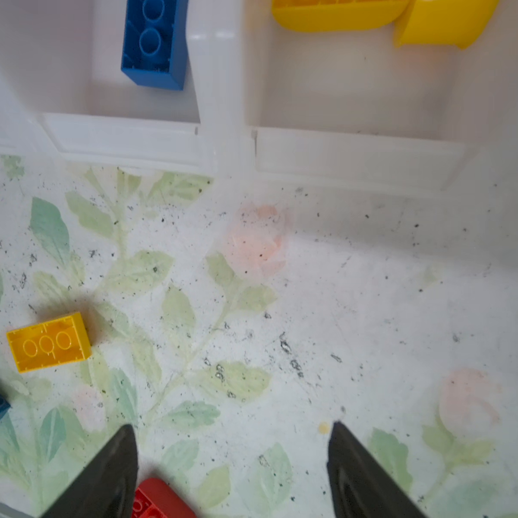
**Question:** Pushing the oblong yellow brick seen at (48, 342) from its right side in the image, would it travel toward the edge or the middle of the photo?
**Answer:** the edge

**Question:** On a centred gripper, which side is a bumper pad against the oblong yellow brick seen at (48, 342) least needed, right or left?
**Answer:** right

